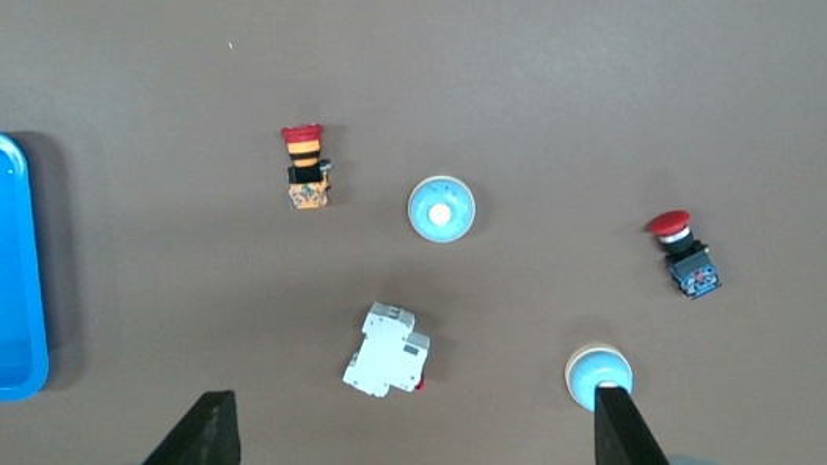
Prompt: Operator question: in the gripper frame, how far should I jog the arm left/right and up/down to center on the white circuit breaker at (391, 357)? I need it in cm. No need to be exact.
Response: left by 5 cm, down by 16 cm

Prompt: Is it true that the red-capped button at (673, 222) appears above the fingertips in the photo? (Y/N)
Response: Y

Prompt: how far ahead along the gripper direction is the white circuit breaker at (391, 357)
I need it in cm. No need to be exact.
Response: 39 cm

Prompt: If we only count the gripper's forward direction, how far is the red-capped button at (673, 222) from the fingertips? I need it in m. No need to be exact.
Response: 0.39 m

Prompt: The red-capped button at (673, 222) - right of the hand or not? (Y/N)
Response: Y

